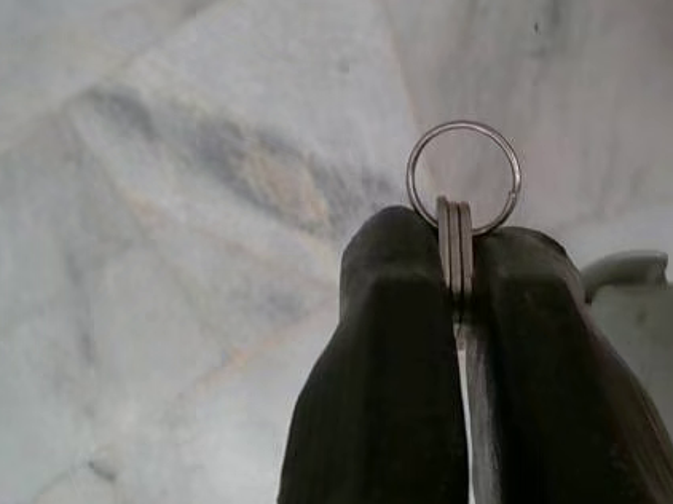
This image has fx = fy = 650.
1. What distance separates the marble floor near (x=129, y=70) from the camera?
The camera is 69.7 centimetres from the marble floor near (x=129, y=70).
2. Need depth of the surface at (x=228, y=493) from the camera.
That's 71.2 centimetres.
3. What's the distance to the surface at (x=125, y=410) from the camera position?
I'd estimate 72.5 centimetres.
4. Checking: how far is the surface at (x=115, y=271) from my camera right now?
About 71.4 centimetres from the camera.
5. Depth to the surface at (x=34, y=455), please.
Somewhere near 74.8 centimetres.
